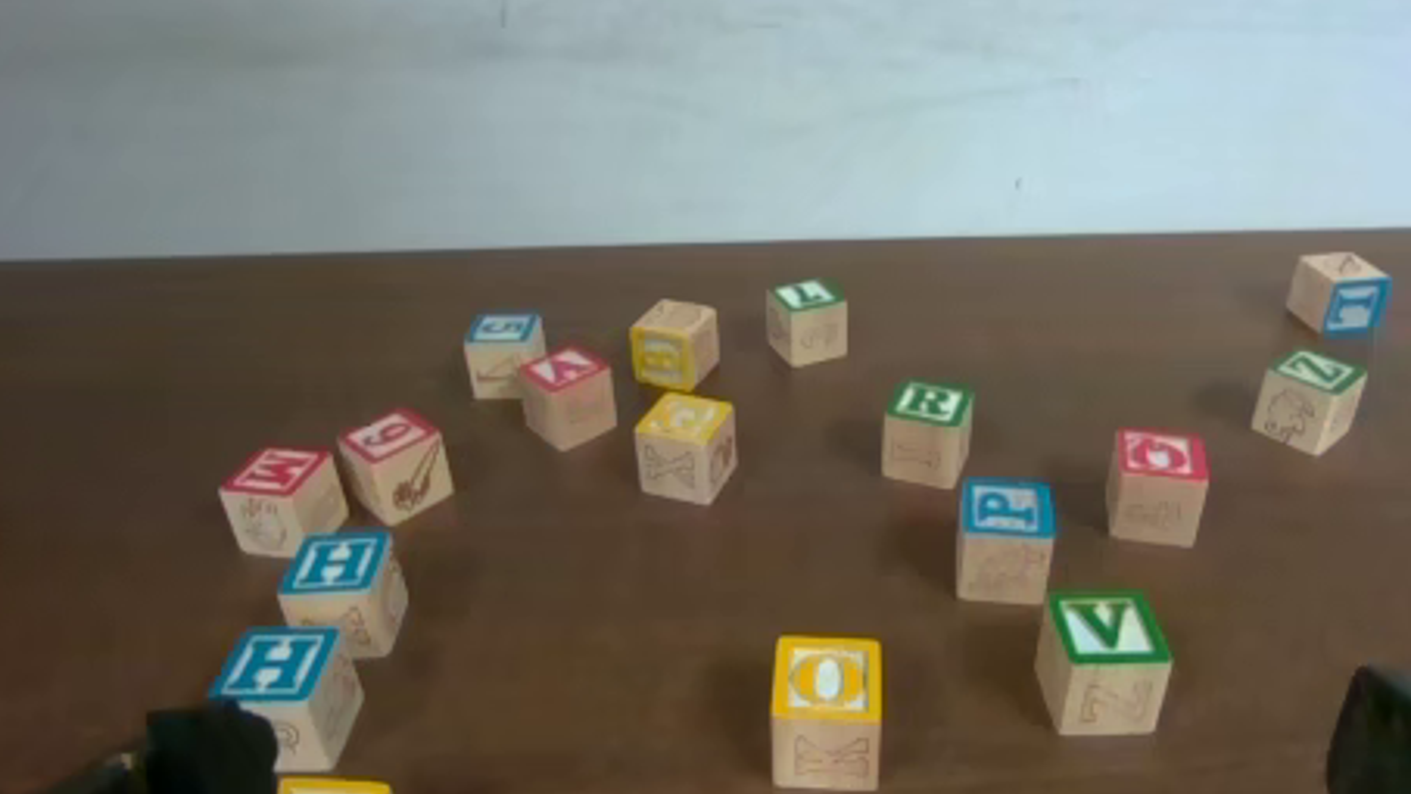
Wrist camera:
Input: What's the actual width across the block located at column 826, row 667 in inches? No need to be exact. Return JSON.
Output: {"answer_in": 1}
